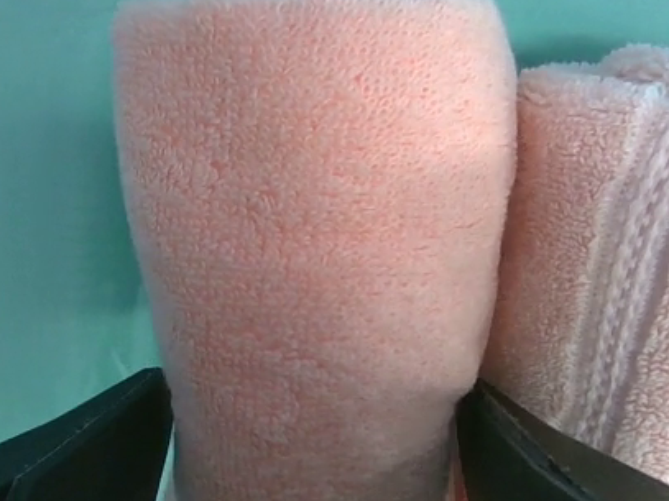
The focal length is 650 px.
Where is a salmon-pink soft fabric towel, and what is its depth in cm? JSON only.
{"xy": [316, 135], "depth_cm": 9.7}
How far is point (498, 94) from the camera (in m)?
0.11
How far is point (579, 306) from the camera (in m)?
0.12
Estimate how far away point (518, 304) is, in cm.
12.5
